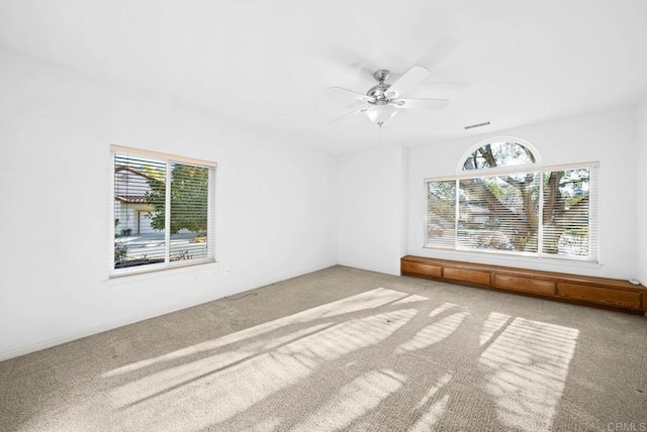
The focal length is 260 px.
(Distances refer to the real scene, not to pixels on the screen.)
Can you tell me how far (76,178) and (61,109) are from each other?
0.65m

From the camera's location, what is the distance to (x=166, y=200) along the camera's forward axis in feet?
10.7

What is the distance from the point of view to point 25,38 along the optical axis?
204 centimetres

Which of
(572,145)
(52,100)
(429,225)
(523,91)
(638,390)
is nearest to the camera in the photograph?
(638,390)

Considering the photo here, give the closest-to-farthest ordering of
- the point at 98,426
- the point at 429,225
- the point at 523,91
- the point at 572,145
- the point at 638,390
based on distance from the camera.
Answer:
the point at 98,426
the point at 638,390
the point at 523,91
the point at 572,145
the point at 429,225

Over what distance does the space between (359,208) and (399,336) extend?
10.9 ft

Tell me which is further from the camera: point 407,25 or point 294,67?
point 294,67

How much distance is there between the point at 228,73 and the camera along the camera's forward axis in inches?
100

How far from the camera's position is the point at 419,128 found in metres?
4.15

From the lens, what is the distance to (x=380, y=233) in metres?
5.33

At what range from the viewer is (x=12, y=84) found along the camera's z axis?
87.5 inches

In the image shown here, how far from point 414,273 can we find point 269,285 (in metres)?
2.69

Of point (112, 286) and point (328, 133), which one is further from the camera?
point (328, 133)

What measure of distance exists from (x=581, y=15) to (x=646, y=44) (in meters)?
0.87

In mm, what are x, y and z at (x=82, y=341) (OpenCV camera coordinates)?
(-2329, 1216, 2482)

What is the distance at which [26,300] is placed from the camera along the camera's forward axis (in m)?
2.28

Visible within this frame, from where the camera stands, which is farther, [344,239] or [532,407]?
[344,239]

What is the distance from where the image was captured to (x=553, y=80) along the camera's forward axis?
2.64 m

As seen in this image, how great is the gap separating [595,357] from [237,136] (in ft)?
15.4

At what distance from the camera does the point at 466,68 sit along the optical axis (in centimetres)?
243

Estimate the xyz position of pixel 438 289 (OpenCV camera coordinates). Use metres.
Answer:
(1.88, 1.20, 4.21)

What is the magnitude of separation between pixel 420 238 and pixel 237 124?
3.97 m

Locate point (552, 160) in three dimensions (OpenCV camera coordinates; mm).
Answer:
(3458, -832, 3881)
